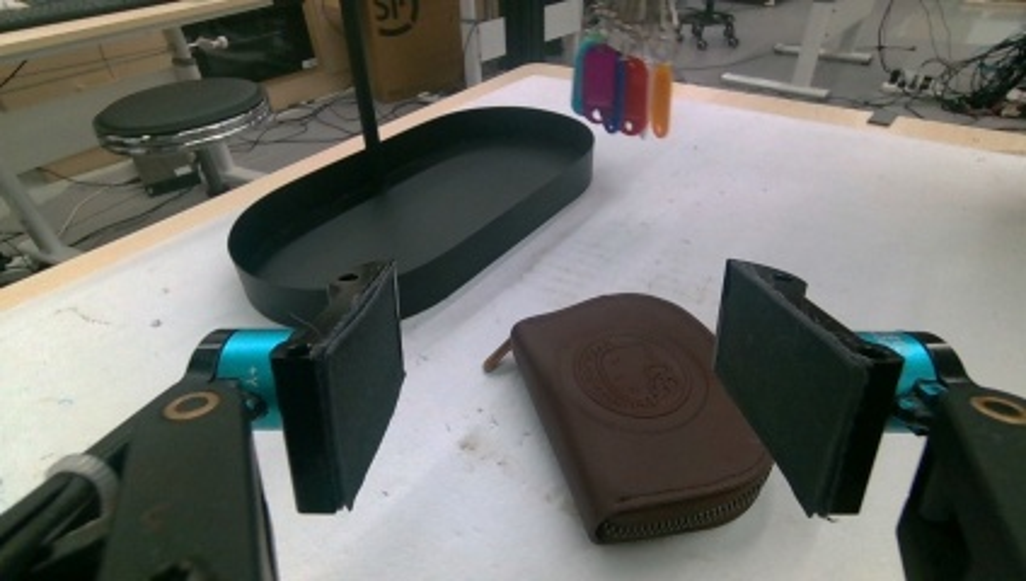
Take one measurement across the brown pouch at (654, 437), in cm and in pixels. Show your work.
Real size ≈ 10.9 cm
Opposite edges: (596, 298), (692, 528)
Size in pixels = √((692 - 596)² + (528 - 298)²) = 249 px
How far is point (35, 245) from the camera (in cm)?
144.9
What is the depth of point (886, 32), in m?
2.79
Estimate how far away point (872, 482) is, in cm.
20.5
